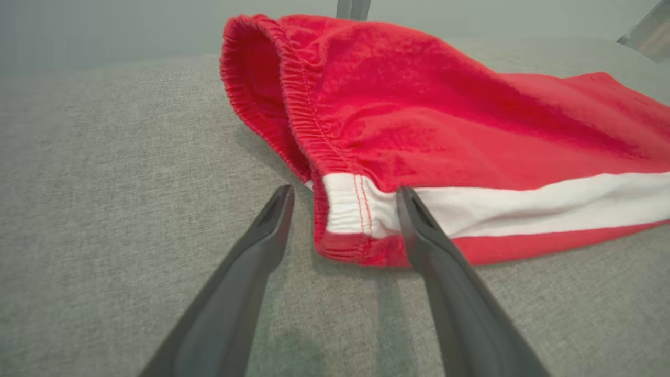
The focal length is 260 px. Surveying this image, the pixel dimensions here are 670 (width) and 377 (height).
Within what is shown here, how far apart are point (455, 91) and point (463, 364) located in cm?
15.0

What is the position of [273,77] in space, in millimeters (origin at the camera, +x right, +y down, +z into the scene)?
(-32, -54, 134)

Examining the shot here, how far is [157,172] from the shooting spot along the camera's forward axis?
137 millimetres

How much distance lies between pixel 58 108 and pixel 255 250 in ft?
0.63

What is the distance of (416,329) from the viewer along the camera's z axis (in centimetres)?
10.9

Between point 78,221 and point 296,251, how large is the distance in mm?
106

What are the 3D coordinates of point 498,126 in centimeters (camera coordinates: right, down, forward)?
(10.9, -3.6, 16.9)

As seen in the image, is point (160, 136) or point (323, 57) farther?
point (160, 136)

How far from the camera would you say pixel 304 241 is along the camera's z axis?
12.4 cm

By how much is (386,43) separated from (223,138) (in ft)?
0.36

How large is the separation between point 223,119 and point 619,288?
9.89 inches

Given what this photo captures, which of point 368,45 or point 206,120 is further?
point 206,120

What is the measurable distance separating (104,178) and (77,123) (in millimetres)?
57

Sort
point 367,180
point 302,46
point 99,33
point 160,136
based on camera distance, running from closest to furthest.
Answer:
point 367,180, point 302,46, point 160,136, point 99,33

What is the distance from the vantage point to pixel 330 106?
141 millimetres

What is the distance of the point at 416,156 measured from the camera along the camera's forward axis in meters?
0.13

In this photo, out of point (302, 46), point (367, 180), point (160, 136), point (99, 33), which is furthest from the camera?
point (99, 33)

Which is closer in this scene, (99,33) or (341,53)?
(341,53)

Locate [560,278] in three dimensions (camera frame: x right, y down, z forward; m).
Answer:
(0.118, 0.052, 0.130)

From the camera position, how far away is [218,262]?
0.11m

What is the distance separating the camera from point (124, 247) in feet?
0.37

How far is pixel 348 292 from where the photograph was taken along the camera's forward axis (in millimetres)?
114

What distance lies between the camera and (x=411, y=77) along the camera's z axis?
0.499 feet
